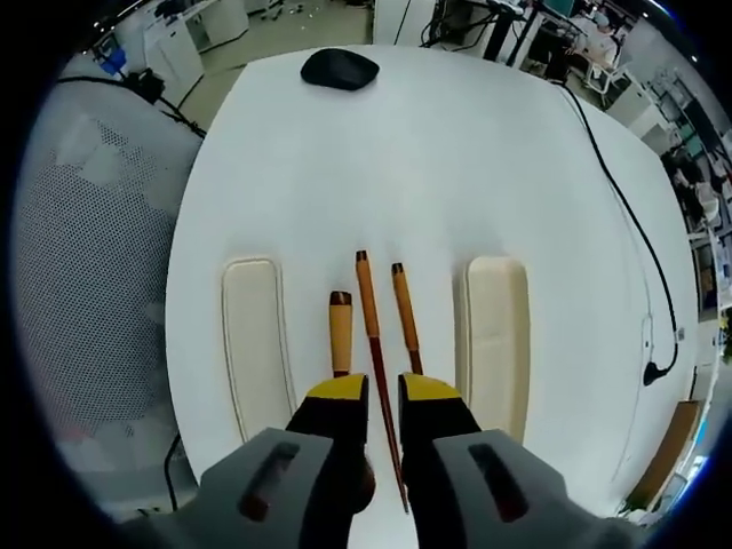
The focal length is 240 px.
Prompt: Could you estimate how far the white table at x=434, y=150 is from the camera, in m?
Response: 0.208 m

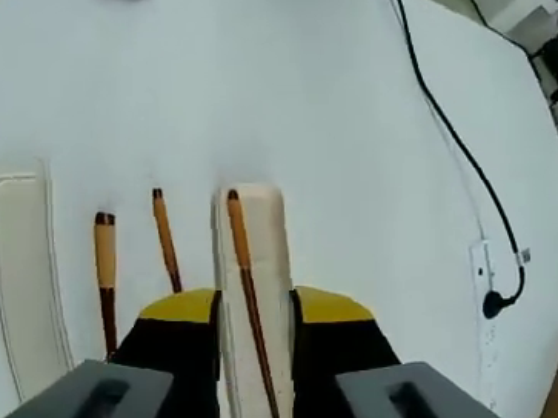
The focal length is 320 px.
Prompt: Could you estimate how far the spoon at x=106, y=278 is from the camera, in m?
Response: 0.212 m

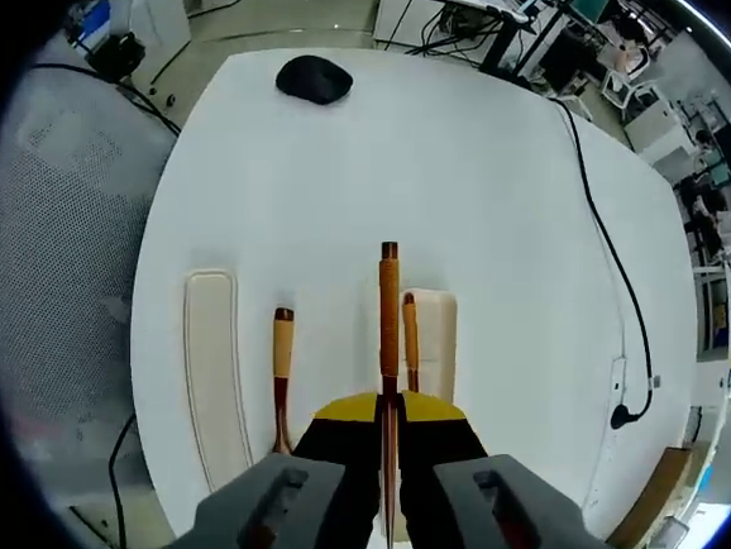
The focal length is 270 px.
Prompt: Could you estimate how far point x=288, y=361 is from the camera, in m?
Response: 0.201 m

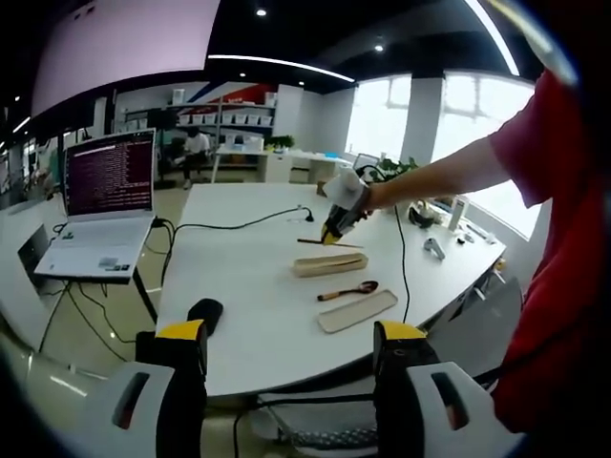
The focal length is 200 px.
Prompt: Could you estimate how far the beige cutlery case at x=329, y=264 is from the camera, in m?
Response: 0.590 m

